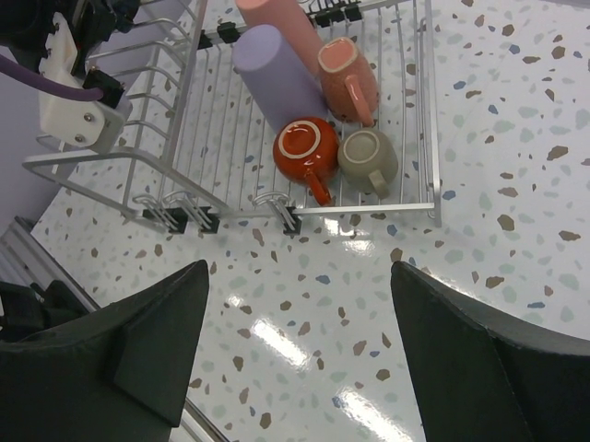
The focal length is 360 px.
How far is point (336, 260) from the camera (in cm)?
47.2
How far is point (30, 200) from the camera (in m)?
0.707
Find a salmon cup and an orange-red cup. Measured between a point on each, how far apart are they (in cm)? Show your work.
Salmon cup: pixel (346, 69), depth ≈ 39.3 cm
Orange-red cup: pixel (304, 147), depth ≈ 41.3 cm
Offset in the image plane ≈ 9.3 cm
Depth offset = 41.3 - 39.3 = 2.0 cm
Straight-line distance = sqrt(offset in the image plane^2 + depth offset^2) = sqrt(9.3^2 + 2.0^2) = 9.5 cm
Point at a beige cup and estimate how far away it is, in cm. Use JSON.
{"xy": [367, 158], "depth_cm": 38.8}
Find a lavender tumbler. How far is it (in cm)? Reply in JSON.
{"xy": [275, 74], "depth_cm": 39.1}
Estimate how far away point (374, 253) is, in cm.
45.7
